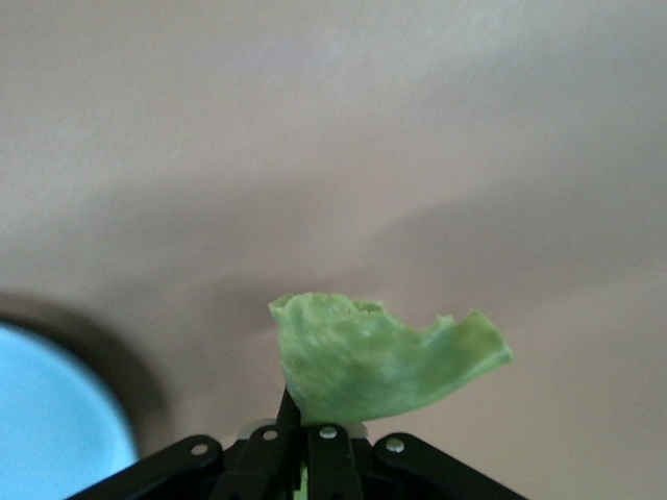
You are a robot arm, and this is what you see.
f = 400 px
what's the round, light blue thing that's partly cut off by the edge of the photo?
looks like a plate or bowl

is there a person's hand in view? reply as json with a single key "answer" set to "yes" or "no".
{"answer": "no"}

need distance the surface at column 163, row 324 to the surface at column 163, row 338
In the real scene, the surface at column 163, row 324 and the surface at column 163, row 338 are separated by 0.9 cm, point to point.

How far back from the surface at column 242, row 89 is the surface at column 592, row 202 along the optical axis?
From the viewpoint, the surface at column 592, row 202 is farther than the surface at column 242, row 89 by approximately 3.1 cm.

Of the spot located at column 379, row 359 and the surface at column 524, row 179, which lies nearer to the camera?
Between the spot located at column 379, row 359 and the surface at column 524, row 179, the one that comes first in depth is the spot located at column 379, row 359.

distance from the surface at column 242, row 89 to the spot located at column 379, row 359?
distance from the surface at column 242, row 89 to the spot located at column 379, row 359 is roughly 15.2 cm

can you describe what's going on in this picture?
a black gripper is holding a pale green, leaf-like piece with a ragged edge above a plain beige-grey surface. part of a round light blue object shows in the bottom left corner. there are soft shadows across the surface.

